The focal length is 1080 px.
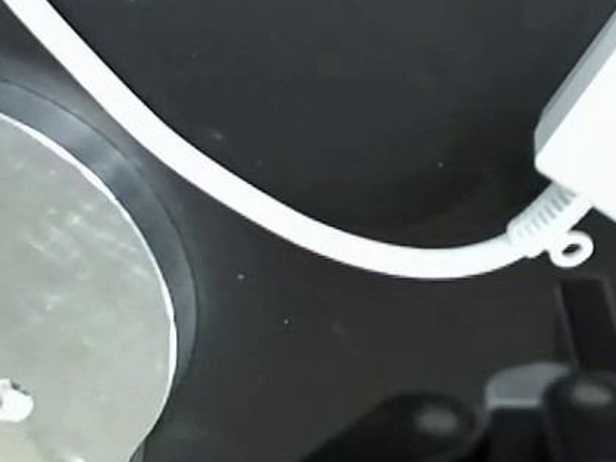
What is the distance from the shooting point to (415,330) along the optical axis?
13.57 inches

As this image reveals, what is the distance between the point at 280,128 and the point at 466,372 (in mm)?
99

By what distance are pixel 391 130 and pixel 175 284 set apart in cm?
8.4

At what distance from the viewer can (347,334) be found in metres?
0.35

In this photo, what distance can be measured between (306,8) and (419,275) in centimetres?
8.5

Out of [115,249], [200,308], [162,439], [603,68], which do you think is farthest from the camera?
[162,439]

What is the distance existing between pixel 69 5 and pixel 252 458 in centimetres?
16.3

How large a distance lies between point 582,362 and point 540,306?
0.636ft

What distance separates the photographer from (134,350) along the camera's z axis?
351 millimetres

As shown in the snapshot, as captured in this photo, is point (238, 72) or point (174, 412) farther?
point (174, 412)

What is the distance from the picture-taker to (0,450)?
382 mm

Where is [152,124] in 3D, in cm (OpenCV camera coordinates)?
(-4.5, -3.2, 32.9)

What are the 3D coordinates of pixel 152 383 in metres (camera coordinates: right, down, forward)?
(-0.049, 0.049, 0.355)

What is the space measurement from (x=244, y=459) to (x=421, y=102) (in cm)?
14.9

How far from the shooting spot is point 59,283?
1.133 ft

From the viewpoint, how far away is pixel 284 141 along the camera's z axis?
0.33 m

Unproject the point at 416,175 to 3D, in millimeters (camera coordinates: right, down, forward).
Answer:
(33, -16, 320)

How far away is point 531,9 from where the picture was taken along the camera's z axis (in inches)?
11.44

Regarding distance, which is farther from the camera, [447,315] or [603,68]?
[447,315]

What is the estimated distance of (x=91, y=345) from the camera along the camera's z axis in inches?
13.91

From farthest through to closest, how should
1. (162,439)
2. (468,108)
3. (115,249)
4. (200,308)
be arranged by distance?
(162,439) > (200,308) > (115,249) > (468,108)

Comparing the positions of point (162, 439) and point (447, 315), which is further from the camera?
point (162, 439)

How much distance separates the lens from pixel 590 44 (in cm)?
29.1
